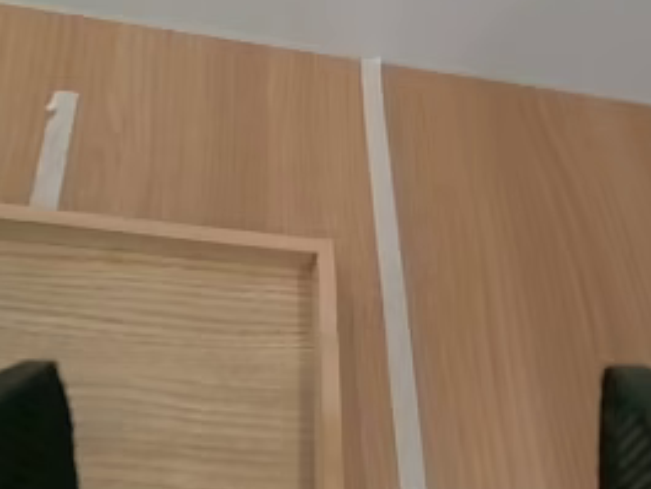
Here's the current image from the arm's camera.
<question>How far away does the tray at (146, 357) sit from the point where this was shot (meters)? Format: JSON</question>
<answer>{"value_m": 0.413}</answer>
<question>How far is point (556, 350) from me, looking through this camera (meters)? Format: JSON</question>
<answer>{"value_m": 0.470}</answer>
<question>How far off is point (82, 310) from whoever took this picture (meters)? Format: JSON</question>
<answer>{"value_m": 0.419}</answer>
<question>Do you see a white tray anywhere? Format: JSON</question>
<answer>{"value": false}</answer>
